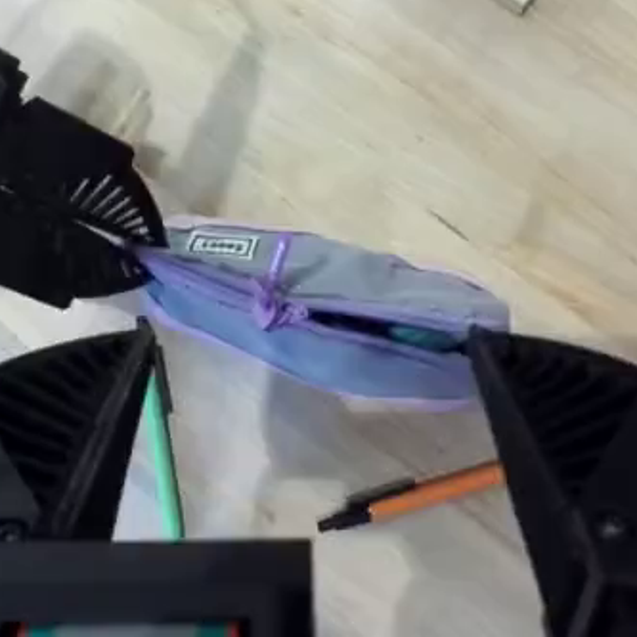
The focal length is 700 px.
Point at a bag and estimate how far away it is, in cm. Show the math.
Location: (354, 320)
Endpoints: (298, 377), (334, 242)
Size in the image = √((334 − 298)² + (377 − 242)²) = 140 px
True size ≈ 7.7 cm
Distance from the camera = focal length × true size / size in the image = 700 × 7.7 / 140 = 38.5 cm
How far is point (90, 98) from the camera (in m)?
0.47
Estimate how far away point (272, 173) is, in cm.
45.2
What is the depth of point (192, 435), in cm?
44.3
